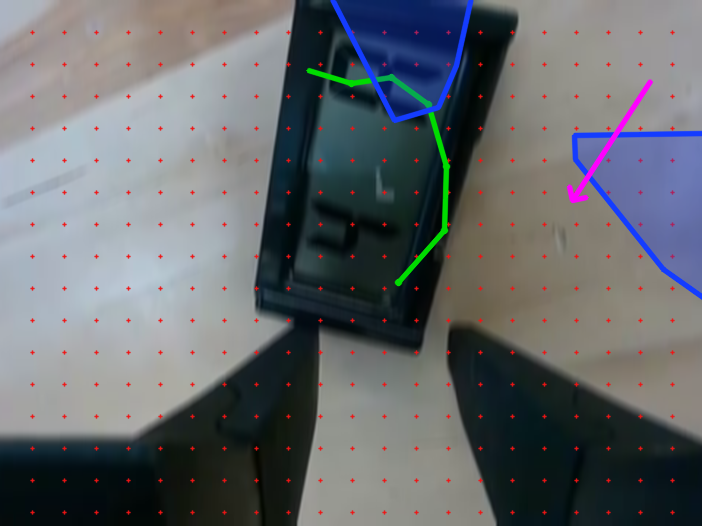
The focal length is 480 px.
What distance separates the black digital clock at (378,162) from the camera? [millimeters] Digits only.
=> 77
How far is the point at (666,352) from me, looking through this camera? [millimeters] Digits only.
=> 91
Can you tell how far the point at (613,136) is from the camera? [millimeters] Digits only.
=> 81
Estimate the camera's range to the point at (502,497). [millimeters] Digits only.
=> 81
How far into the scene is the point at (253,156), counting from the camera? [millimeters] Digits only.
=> 96
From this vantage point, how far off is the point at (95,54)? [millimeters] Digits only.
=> 96
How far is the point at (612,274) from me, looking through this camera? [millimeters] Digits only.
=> 88
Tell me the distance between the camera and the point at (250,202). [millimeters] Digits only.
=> 99
